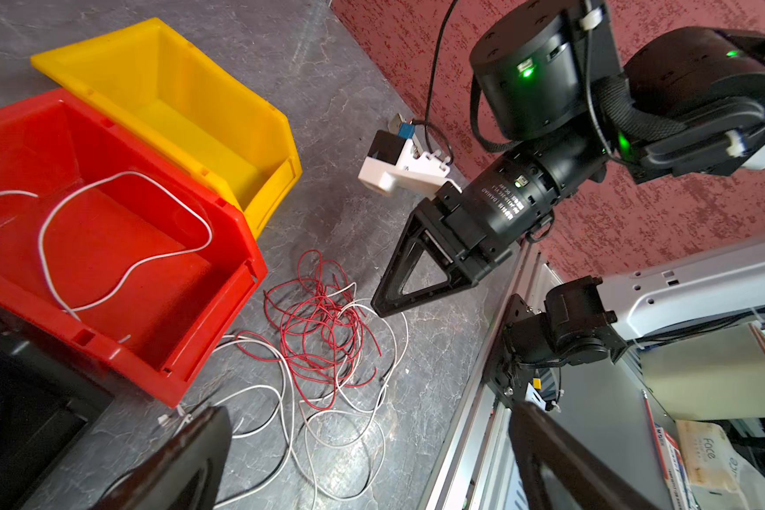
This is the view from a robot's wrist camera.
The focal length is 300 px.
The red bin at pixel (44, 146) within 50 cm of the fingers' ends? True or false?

True.

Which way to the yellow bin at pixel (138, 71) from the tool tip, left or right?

Left.

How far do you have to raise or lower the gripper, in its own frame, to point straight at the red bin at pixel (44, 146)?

Up by 5.6 cm.

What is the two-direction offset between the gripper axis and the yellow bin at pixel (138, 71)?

Left by 21.9 cm and up by 10.4 cm.

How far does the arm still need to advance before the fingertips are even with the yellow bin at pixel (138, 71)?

Approx. 25.9 cm.

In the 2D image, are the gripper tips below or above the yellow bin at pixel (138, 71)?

Below.

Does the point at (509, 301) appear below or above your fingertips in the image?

Above.

